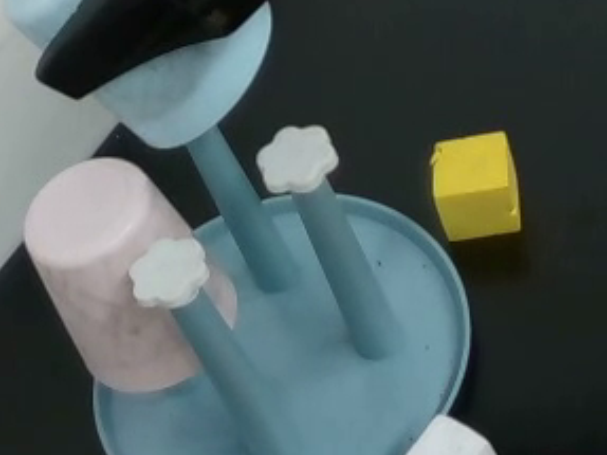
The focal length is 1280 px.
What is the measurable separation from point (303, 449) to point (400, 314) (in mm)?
88

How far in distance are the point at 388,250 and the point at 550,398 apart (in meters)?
0.13

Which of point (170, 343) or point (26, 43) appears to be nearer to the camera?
point (170, 343)

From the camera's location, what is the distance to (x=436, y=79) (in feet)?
2.45

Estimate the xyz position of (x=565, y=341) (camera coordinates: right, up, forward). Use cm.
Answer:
(12.0, -5.3, 59.9)

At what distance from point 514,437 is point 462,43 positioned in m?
0.27

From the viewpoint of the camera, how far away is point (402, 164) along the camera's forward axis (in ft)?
2.33

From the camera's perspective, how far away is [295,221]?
70.1cm

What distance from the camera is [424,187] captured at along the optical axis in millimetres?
693

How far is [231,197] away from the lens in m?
0.62

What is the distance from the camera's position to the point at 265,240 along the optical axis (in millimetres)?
654

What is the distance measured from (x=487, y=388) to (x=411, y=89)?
217mm

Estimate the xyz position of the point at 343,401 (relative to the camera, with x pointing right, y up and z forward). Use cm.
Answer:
(1.9, -8.4, 62.0)

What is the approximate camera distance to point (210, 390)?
64.0cm

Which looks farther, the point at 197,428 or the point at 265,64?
the point at 265,64

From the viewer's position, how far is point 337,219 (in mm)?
560

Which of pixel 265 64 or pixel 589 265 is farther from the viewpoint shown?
pixel 265 64
